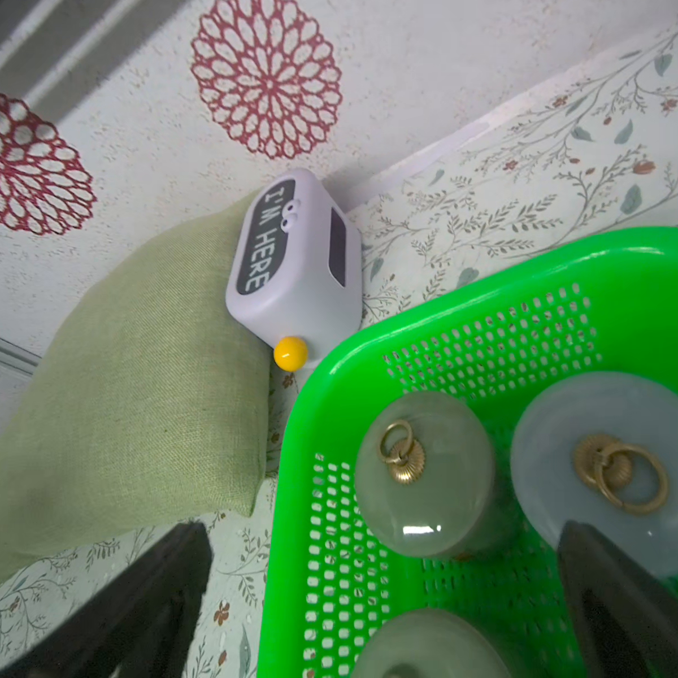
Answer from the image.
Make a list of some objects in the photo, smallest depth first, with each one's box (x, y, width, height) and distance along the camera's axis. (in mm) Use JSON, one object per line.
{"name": "round container with ring", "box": [353, 609, 189, 69], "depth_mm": 164}
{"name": "round container with ring", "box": [355, 392, 163, 167], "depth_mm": 196}
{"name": "white digital clock", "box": [226, 169, 136, 202], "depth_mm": 328}
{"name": "orange ball", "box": [273, 336, 35, 36], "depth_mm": 343}

